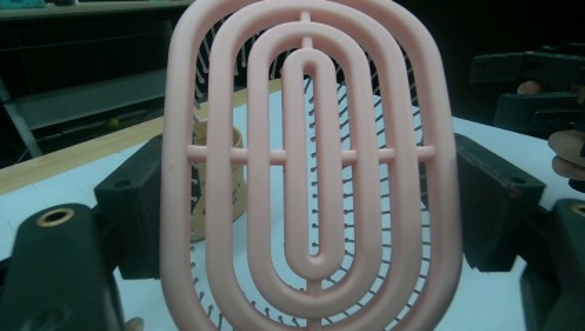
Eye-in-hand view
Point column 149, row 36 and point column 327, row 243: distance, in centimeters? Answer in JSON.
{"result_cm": 186.8}
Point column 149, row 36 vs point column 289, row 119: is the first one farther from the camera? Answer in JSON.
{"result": true}
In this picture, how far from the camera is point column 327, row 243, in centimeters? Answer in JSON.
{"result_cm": 7.3}
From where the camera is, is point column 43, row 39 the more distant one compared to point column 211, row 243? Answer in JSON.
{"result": true}
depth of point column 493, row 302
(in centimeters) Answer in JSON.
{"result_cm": 21.5}
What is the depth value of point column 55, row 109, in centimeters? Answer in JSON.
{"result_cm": 141.3}
